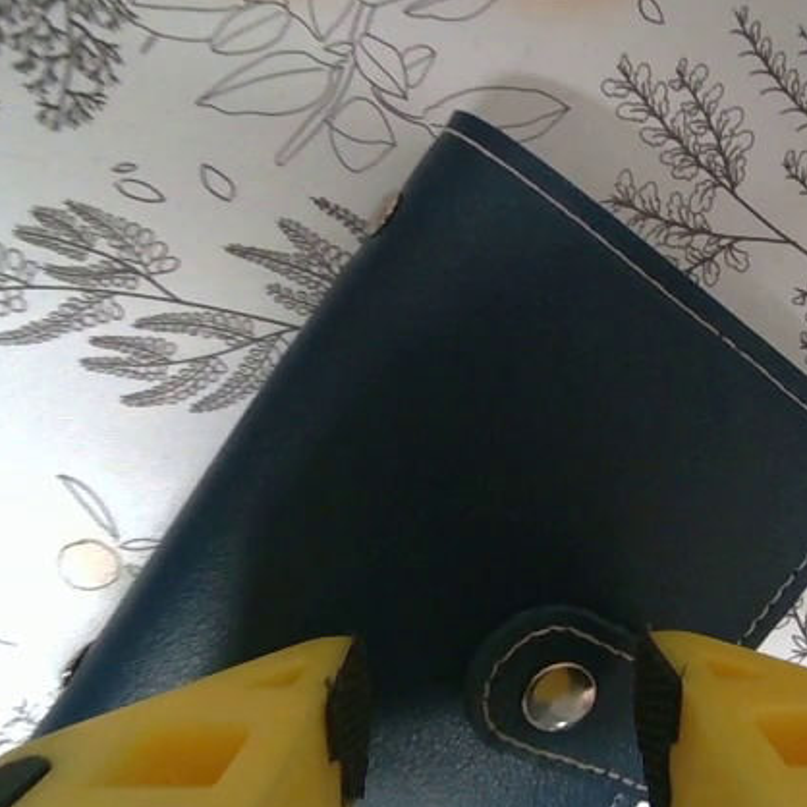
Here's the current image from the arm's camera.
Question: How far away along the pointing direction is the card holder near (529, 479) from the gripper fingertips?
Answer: About 16 mm along the axis.

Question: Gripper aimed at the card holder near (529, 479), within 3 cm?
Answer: Yes

